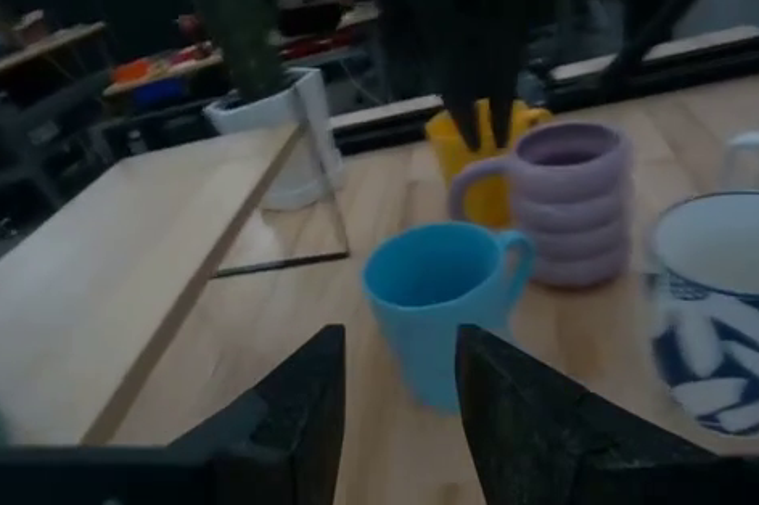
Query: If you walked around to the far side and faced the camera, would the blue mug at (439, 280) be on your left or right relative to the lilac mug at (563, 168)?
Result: right
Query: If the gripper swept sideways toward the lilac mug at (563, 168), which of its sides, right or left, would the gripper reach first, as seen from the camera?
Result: left
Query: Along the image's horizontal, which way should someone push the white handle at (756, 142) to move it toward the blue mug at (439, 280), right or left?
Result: left
